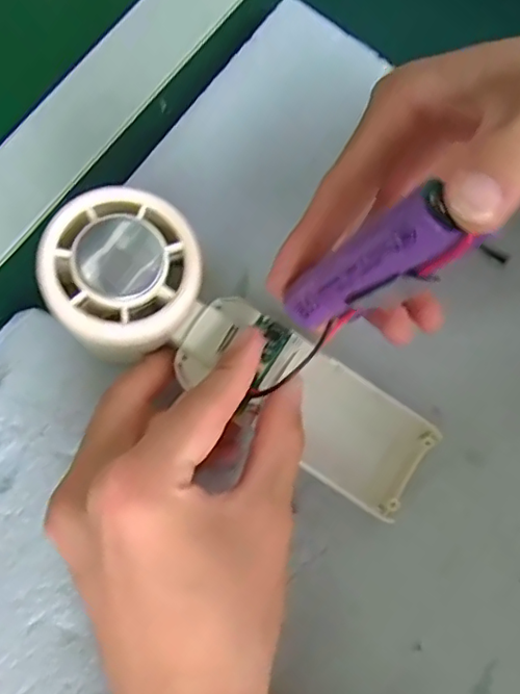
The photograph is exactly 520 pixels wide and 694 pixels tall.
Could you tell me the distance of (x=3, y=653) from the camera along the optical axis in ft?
0.763

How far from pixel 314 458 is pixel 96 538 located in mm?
101

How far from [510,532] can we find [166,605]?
14.7cm

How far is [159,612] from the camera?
0.562 ft

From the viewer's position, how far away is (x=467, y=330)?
0.268 meters

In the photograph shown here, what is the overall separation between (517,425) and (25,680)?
0.726 ft

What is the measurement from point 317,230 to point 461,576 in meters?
0.148

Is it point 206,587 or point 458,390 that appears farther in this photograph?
point 458,390

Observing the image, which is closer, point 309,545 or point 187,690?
point 187,690

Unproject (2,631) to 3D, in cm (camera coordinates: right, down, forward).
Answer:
(-10.0, 11.1, 23.4)

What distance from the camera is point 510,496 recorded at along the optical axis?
0.248 metres

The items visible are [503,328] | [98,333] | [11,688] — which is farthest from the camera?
[503,328]

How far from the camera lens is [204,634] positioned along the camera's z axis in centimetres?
17.4

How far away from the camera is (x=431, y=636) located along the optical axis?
0.237 metres

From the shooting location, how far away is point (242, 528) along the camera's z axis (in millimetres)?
189

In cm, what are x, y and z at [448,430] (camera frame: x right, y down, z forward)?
(7.9, 3.5, 25.5)

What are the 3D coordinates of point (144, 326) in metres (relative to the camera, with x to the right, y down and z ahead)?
(-0.040, -0.007, 0.208)

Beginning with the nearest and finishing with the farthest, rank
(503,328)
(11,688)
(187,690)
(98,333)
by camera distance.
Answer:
(187,690) < (98,333) < (11,688) < (503,328)

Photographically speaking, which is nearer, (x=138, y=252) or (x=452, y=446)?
(x=138, y=252)

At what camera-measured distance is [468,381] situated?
10.31 inches

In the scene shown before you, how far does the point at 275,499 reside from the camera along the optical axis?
0.197m

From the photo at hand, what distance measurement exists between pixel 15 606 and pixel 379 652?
144 mm

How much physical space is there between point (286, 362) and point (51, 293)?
0.096 metres
